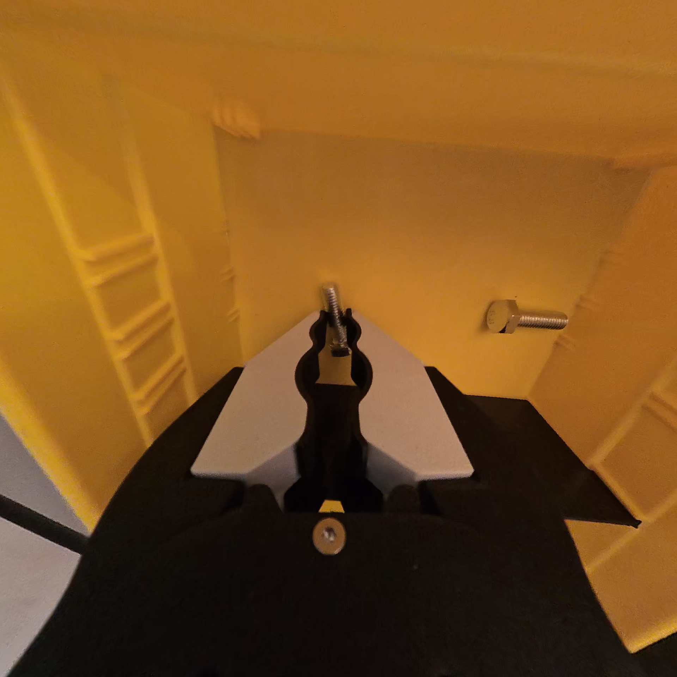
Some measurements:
**How far back from the lens is the small bolt @ [334, 319]?
A) 309 millimetres
B) 150 millimetres
C) 636 millimetres**
B) 150 millimetres

**Of point [293, 421] and the yellow bin @ [403, 219], which is a longer way from the camera?
A) point [293, 421]
B) the yellow bin @ [403, 219]**
B) the yellow bin @ [403, 219]

**Can you tell me which is farther away, point [52, 676] or point [463, 345]?
A) point [52, 676]
B) point [463, 345]**
B) point [463, 345]

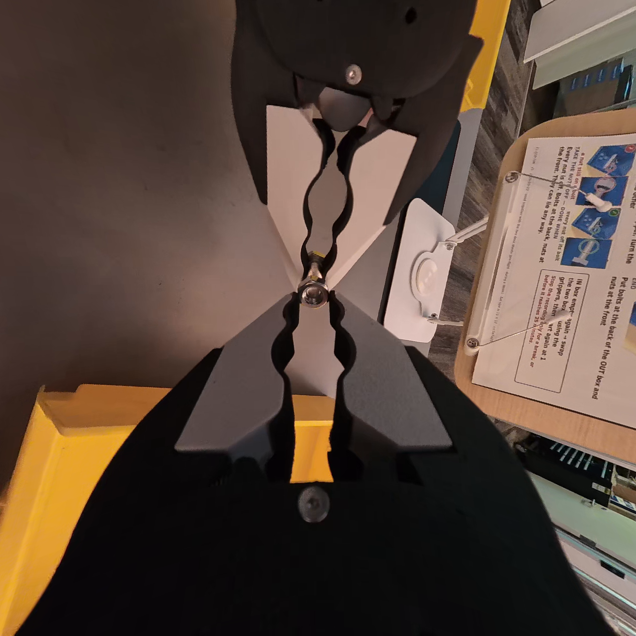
**How far back from the lens is the bolt @ [314, 272]?
A) 159 millimetres
B) 242 millimetres
C) 104 millimetres
D) 68 millimetres**
A) 159 millimetres

**Of the silver nut @ [312, 295] and point [44, 548], which is a longer way from the camera?
A) point [44, 548]
B) the silver nut @ [312, 295]**
A) point [44, 548]

**Can you tell me which is farther away, the white bracket @ [423, 268] or the wooden board @ [543, 409]?
A) the wooden board
B) the white bracket**
B) the white bracket

